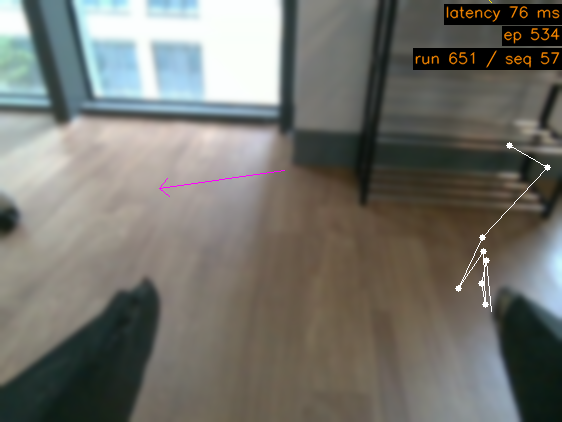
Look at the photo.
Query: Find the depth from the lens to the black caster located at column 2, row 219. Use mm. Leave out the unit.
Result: 966
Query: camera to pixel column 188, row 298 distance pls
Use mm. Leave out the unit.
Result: 792
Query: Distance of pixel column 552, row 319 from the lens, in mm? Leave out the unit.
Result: 83
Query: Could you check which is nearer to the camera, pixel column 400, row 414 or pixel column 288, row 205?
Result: pixel column 400, row 414
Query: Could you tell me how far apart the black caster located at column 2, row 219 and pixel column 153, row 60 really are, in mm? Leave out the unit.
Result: 878
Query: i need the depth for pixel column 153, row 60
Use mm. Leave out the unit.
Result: 1584
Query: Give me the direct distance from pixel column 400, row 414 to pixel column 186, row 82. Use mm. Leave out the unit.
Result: 1403
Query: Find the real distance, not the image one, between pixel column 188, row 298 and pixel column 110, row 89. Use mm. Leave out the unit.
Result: 1223
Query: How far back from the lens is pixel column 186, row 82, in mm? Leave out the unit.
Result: 1614
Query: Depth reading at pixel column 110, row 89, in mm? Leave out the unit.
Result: 1676
